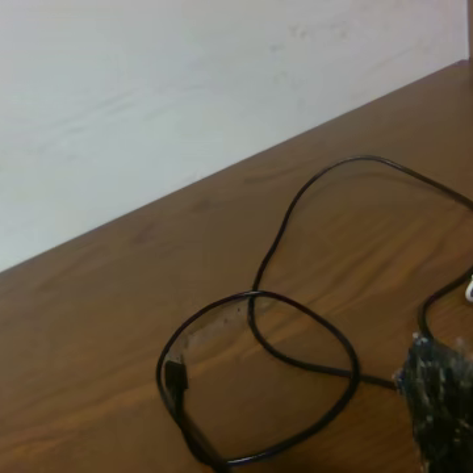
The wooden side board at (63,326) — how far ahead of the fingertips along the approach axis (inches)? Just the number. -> 11.6
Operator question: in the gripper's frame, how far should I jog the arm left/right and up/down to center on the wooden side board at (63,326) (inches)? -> left 4.8; down 8.0
